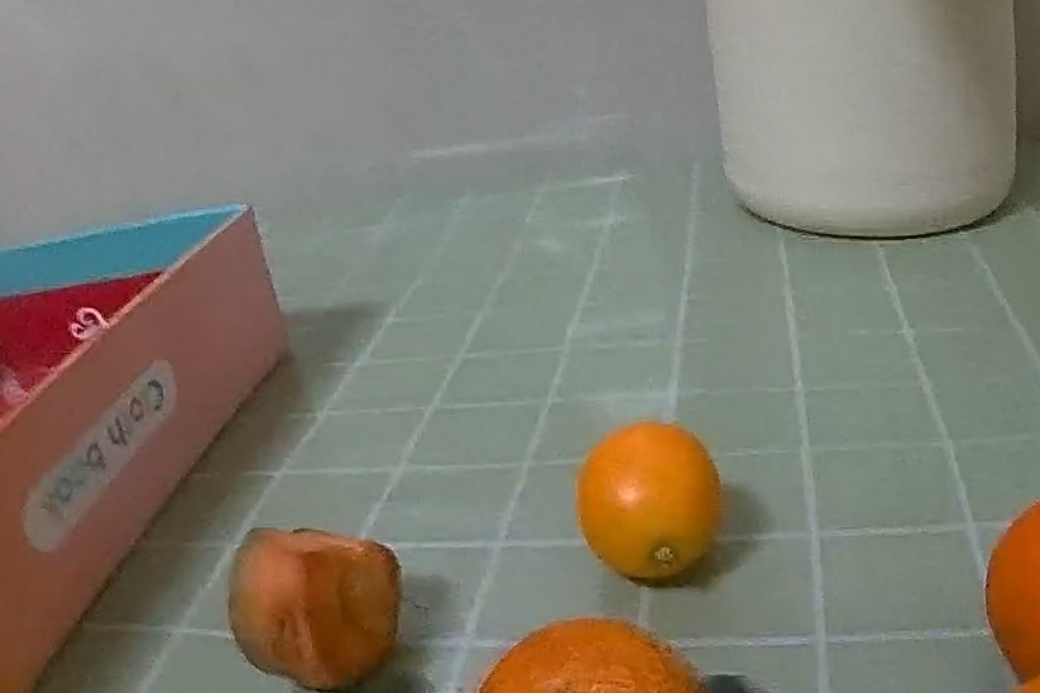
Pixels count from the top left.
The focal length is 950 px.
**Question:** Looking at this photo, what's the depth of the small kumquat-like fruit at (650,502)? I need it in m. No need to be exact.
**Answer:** That's 0.19 m.

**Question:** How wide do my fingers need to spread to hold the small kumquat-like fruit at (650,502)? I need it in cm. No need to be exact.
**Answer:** Somewhere near 3 cm.

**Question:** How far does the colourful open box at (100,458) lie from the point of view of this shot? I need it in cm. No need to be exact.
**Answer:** Somewhere near 23 cm.

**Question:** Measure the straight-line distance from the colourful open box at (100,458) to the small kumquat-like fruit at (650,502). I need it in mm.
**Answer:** 146 mm or so.

